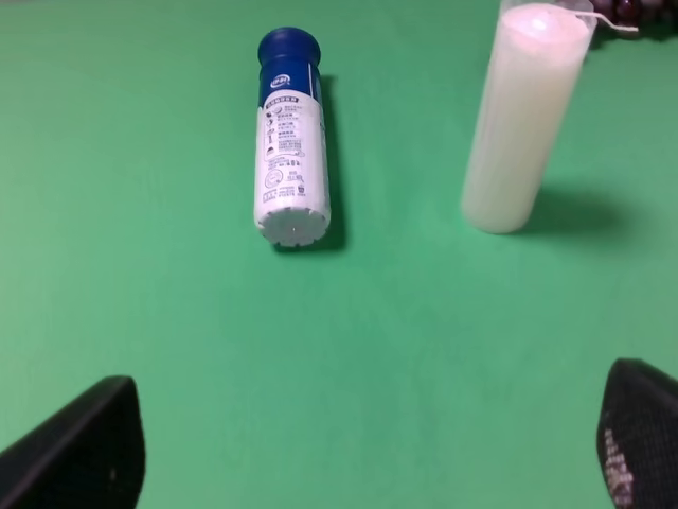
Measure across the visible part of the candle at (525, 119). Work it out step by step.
Real span ~ 4.4 cm
Endpoints: (481, 104), (557, 130)
Span in pixels = sqrt((557 - 481)**2 + (130 - 104)**2) = 80 px
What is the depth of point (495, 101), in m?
0.353
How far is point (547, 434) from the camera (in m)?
0.331
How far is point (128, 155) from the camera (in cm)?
49.5
